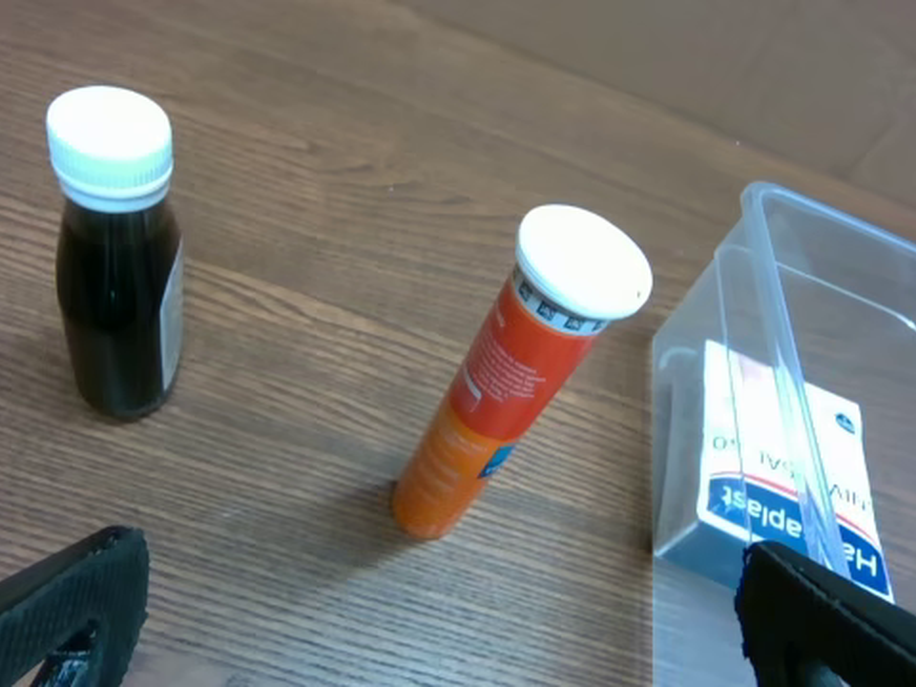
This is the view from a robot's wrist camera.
* **the container at pixel (878, 325) sideways distance from gripper:** right by 22.9 centimetres
* **the bottle at pixel (105, 123) left/right of gripper:** left
* **Aim at the bottle at pixel (105, 123) image vertical direction:** up
